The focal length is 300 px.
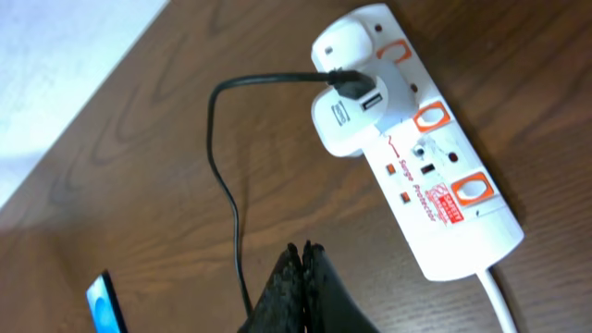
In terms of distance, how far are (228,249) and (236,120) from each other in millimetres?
143

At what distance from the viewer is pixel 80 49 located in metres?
0.429

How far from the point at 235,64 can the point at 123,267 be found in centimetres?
35.3

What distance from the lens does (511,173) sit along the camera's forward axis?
197 millimetres

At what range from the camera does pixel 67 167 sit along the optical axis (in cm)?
56.4

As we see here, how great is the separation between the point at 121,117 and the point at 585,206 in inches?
20.98

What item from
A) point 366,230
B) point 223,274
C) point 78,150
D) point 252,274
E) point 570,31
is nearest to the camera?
point 570,31

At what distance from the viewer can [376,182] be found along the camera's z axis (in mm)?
246

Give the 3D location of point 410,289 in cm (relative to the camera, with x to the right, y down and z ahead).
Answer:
(9.0, 9.6, 23.0)

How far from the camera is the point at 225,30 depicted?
1.125 feet

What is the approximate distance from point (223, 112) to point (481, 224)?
269mm

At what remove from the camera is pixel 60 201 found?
1.904 ft

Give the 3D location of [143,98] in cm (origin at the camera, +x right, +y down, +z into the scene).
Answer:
(-21.5, -9.6, 43.0)

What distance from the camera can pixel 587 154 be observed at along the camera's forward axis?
177mm

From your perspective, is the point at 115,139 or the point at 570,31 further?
the point at 115,139

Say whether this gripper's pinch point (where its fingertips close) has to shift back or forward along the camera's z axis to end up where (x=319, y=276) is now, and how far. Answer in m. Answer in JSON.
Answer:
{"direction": "back", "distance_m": 0.022}

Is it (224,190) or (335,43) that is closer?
(335,43)

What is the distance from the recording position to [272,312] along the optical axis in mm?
64

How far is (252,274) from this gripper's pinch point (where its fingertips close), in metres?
0.239

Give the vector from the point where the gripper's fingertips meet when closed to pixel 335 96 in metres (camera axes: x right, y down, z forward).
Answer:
(0.029, -0.081, 0.109)

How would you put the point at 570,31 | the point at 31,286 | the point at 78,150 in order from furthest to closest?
1. the point at 31,286
2. the point at 78,150
3. the point at 570,31

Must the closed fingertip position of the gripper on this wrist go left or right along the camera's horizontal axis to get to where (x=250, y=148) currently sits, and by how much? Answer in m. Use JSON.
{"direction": "left", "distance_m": 0.045}

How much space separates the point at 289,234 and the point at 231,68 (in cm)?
19.3

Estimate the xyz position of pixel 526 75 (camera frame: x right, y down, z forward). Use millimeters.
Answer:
(152, -58, 193)

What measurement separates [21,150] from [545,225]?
0.808 m

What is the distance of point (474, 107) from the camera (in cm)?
20.9
